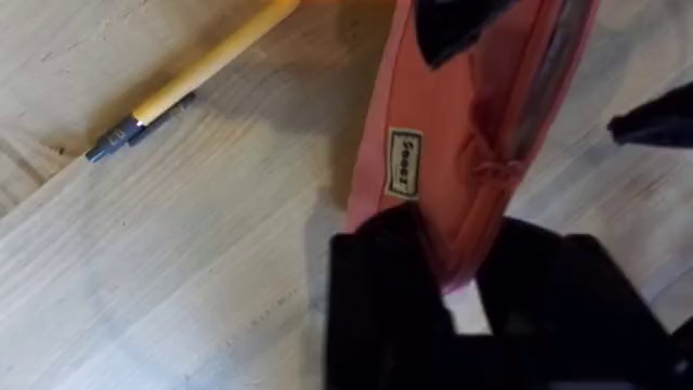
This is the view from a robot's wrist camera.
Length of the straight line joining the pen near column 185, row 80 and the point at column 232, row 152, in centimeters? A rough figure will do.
They're about 4cm apart.
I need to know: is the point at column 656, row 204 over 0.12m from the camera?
Yes.
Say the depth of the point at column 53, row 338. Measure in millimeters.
The camera is 229mm from the point at column 53, row 338.
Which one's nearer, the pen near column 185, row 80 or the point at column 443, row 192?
The point at column 443, row 192 is closer.
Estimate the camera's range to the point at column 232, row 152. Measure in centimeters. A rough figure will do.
I'd say 23cm.
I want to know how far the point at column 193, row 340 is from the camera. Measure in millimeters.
Roughly 242mm from the viewpoint.
